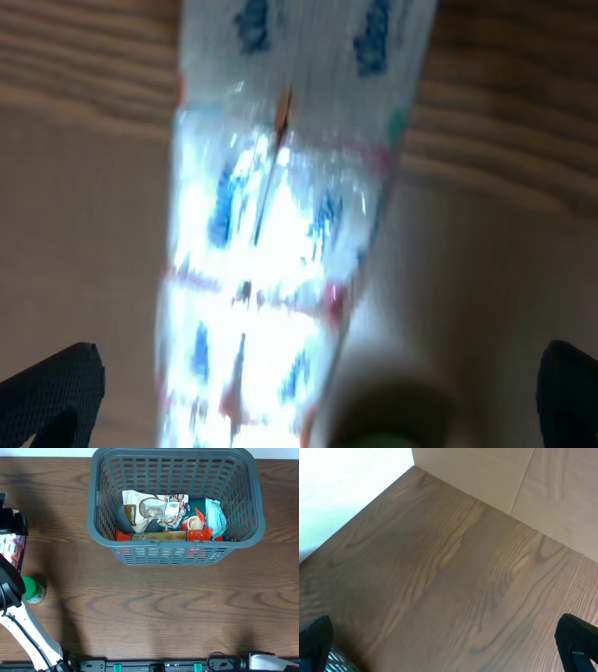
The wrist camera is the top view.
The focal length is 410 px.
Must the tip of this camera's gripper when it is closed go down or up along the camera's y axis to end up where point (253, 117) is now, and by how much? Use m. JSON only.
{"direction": "up", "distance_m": 0.060}

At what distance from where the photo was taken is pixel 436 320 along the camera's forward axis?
0.678 feet

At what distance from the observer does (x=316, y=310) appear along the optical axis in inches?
5.00

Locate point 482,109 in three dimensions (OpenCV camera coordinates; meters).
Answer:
(0.074, -0.046, 0.164)

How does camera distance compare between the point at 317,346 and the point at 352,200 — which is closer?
the point at 352,200

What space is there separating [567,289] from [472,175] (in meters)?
0.076

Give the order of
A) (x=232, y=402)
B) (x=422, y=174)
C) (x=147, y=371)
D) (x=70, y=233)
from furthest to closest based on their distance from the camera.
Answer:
1. (x=147, y=371)
2. (x=70, y=233)
3. (x=422, y=174)
4. (x=232, y=402)

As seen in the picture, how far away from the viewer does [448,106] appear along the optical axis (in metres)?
0.165

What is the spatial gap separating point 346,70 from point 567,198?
0.136 m

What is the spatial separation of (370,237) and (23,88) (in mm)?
167

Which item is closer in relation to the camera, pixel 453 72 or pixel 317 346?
pixel 317 346

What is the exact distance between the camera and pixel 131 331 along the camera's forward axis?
22.6 cm

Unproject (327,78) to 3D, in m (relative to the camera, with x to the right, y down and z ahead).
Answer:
(0.007, -0.033, 0.093)

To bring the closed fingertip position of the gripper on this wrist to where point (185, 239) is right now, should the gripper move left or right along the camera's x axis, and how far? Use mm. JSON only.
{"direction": "left", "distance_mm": 30}

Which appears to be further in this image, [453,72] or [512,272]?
[512,272]

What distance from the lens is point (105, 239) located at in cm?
20.3

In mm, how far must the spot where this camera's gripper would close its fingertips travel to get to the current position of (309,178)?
48

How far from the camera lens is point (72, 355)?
0.084m

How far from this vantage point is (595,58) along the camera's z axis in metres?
0.154

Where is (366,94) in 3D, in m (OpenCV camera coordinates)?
(0.016, -0.030, 0.094)

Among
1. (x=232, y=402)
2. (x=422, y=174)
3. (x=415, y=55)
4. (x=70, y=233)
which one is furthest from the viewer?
(x=70, y=233)

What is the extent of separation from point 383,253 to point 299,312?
7.9 centimetres

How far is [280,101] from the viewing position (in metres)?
0.096

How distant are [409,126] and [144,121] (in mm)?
115

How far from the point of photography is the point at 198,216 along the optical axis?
115 millimetres

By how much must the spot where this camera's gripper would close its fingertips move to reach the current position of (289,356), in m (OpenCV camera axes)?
(0.001, 0.010, 0.038)

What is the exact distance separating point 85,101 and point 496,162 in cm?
18.0
